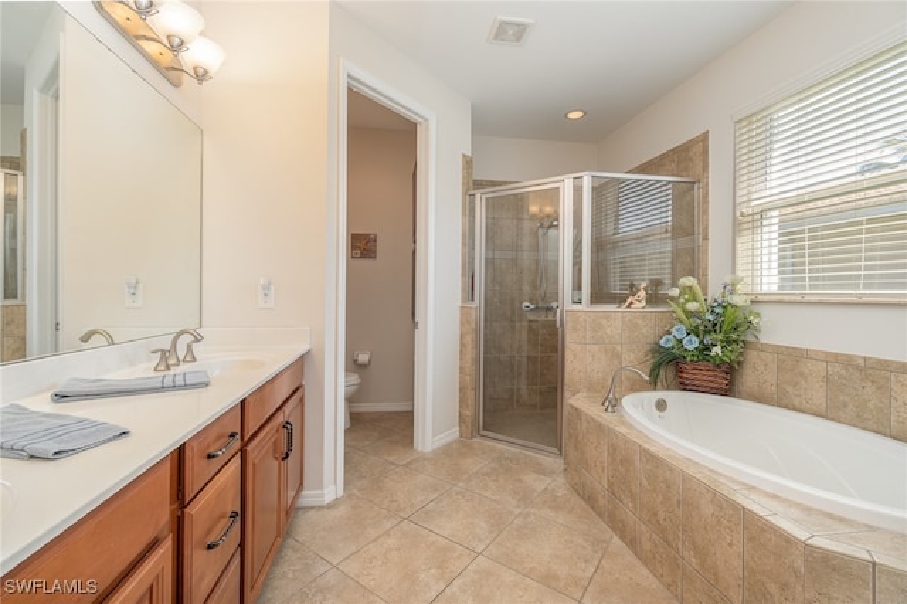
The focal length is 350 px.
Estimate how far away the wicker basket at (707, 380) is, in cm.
203.3
